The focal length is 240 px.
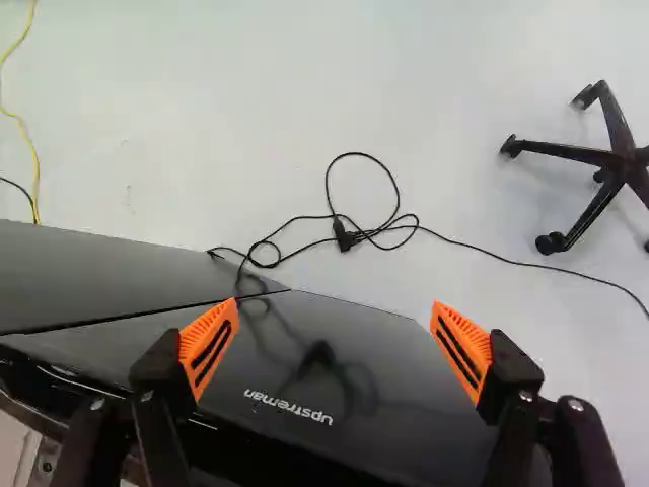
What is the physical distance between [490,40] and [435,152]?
0.53 m

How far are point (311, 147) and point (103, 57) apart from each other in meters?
1.31

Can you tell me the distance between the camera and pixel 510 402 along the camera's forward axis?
0.10 meters

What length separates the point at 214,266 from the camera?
748mm

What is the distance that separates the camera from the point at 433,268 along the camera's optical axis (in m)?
0.90

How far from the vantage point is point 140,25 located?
1219 millimetres

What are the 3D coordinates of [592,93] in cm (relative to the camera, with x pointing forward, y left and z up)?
(82.1, -92.2, 57.2)

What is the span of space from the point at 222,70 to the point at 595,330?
183.7cm

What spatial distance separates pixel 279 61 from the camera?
1.07 metres

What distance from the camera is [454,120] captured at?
0.94 meters

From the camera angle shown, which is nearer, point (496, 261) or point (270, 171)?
point (496, 261)

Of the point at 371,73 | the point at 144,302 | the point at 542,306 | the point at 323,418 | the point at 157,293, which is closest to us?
the point at 323,418

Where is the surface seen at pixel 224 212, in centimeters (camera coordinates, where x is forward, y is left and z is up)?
(104.7, 47.4, 17.9)

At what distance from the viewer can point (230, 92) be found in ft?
3.60

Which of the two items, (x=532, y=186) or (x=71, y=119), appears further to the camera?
(x=71, y=119)

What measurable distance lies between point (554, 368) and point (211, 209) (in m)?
1.44

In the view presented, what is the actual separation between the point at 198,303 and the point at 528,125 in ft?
4.03

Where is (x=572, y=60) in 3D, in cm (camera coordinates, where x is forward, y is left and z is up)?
(90.1, -93.4, 76.0)

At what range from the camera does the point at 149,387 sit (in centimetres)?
10.3

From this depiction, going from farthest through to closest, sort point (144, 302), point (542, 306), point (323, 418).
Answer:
point (542, 306), point (144, 302), point (323, 418)

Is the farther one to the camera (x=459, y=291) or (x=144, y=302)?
(x=459, y=291)

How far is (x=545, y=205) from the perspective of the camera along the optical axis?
2.866 feet
